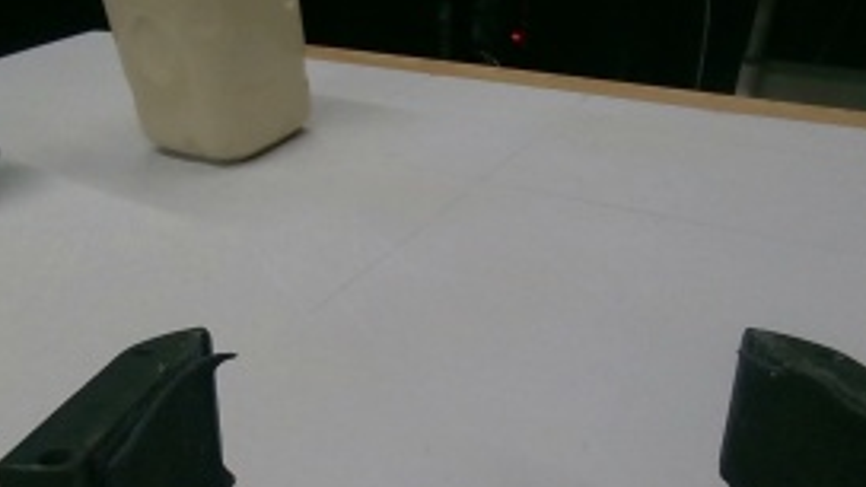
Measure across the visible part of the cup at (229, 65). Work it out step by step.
Actual size ≈ 9.6 cm
Endpoints: (122, 65), (304, 65)
Size in the image = 304 - 122 = 182 px
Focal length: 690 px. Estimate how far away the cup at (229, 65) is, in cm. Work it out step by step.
Depth = focal length * actual size / size in the image = 690 * 9.6 / 182 = 36.4 cm
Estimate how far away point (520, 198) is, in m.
0.332
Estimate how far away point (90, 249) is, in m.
0.313
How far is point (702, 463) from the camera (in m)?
0.193
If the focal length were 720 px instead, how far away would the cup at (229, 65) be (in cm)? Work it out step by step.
Depth = focal length * actual size / size in the image = 720 * 9.6 / 182 = 38.0 cm
